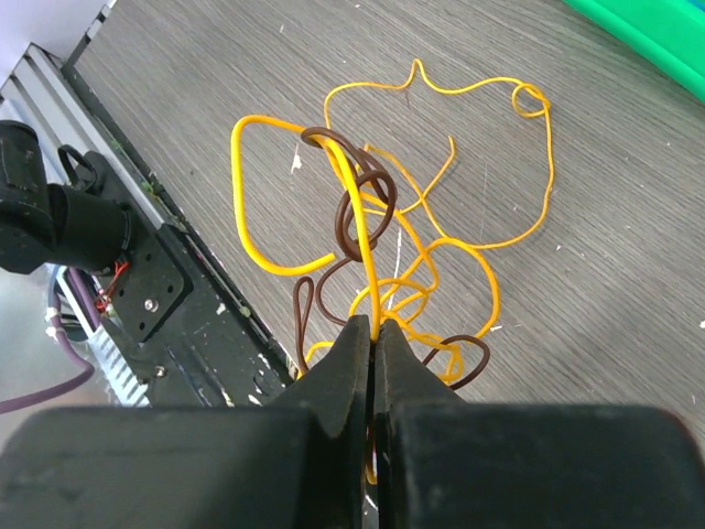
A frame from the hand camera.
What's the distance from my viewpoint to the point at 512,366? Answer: Around 10.3 inches.
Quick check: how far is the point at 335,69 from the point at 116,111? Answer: Around 9.8 inches.
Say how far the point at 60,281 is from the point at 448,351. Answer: Around 15.2 inches.
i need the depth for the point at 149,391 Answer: Around 15.1 inches.
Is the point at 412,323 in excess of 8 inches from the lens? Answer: Yes.
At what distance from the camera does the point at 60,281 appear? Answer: Around 18.5 inches.
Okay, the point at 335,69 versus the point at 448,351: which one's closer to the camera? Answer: The point at 448,351.
